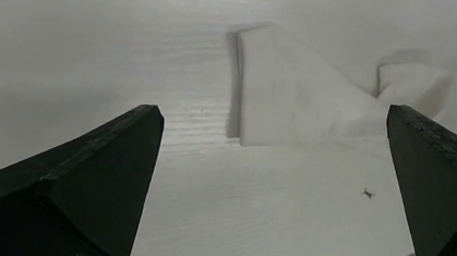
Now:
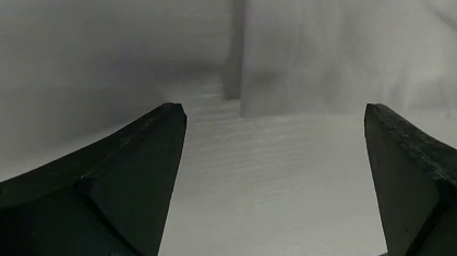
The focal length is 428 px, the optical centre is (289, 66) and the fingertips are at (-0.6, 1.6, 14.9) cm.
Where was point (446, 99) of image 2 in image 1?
[363, 131]
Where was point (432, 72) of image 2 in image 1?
[353, 116]
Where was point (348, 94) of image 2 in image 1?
[304, 130]
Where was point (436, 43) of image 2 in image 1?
[354, 99]
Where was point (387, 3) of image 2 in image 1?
[322, 76]
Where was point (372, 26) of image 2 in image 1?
[315, 89]
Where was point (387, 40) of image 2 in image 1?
[325, 98]
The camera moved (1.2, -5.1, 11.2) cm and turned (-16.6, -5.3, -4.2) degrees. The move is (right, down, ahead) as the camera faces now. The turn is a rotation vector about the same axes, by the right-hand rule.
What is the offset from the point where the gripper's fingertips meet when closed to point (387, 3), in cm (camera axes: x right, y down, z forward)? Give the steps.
Match in image 1: (322, 76)
Lens distortion: small
Corrected for the turn = (322, 76) rotated by (16.6, 5.3, 4.2) degrees = (368, -47)
Shift in y = -47 − 3 = -50 px
Pixels from centre = -47 − 66 = -113 px
Depth = (focal length × move down − pixels from centre × move ahead) ÷ shift = (428 × (-5.1) − (-113) × 11.2) ÷ (-50) = (-2182.8 − (-1265.6)) ÷ (-50) = -917.2 ÷ (-50) = 18.3 cm
Right of the camera = (x − centre x) × depth ÷ focal length = (387 − 289) × 18.3 ÷ 428 = 4.2 cm
Down from the camera = (y − centre y) × depth ÷ focal length = (3 − 66) × 18.3 ÷ 428 = -2.7 cm
Offset = (right, down, depth) − fingertips = (4.2, -2.7, 18.3) − (-0.6, 1.6, 14.9) = (4.8, -4.3, 3.4) cm
If I closed now, would that point be between the fingertips? no
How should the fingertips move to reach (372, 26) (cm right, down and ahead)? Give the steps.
Match in image 1: (315, 89)
Lens distortion: small
Corrected for the turn = (315, 89) rotated by (16.6, 5.3, 4.2) degrees = (359, -34)
Shift in y = -34 − 26 = -60 px
Pixels from centre = -34 − 66 = -100 px
Depth = (focal length × move down − pixels from centre × move ahead) ÷ shift = (428 × (-5.1) − (-100) × 11.2) ÷ (-60) = (-2182.8 − (-1120)) ÷ (-60) = -1062.8 ÷ (-60) = 17.7 cm
Right of the camera = (x − centre x) × depth ÷ focal length = (372 − 289) × 17.7 ÷ 428 = 3.4 cm
Down from the camera = (y − centre y) × depth ÷ focal length = (26 − 66) × 17.7 ÷ 428 = -1.7 cm
Offset = (right, down, depth) − fingertips = (3.4, -1.7, 17.7) − (-0.6, 1.6, 14.9) = (4.0, -3.3, 2.8) cm
If I closed now, would that point be between the fingertips? no
